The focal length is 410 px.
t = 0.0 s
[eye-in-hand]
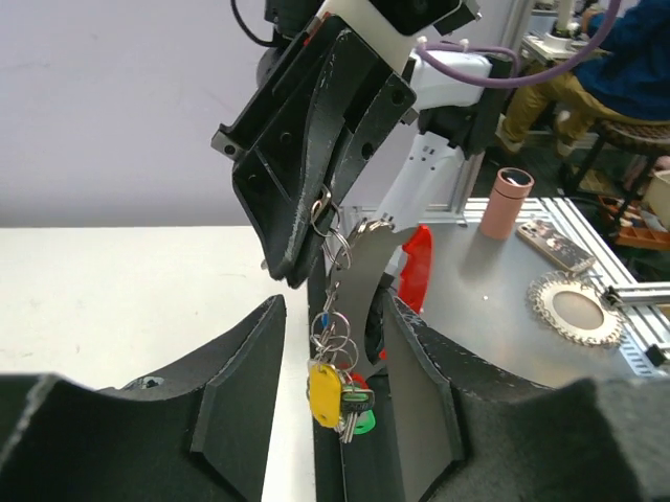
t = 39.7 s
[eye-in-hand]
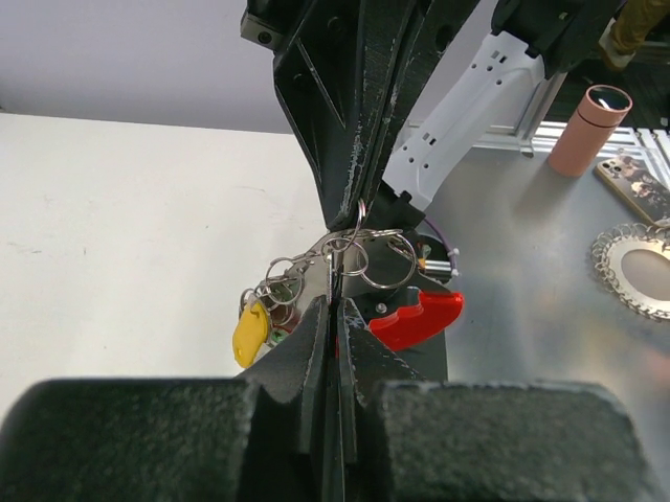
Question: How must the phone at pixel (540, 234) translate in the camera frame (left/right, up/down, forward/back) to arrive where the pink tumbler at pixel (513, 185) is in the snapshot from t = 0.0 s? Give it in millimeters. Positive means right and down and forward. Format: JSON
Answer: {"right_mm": -94, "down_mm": -86, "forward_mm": -87}

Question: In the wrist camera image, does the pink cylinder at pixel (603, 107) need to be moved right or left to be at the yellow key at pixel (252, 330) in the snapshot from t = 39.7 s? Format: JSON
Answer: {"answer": "left"}

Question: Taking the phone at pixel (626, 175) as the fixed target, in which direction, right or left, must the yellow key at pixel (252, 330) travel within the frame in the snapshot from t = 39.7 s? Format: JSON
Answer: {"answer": "right"}

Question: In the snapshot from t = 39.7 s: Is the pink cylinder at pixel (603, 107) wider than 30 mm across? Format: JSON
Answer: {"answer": true}

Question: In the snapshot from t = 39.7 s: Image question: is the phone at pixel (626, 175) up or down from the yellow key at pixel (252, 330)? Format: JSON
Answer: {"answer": "up"}

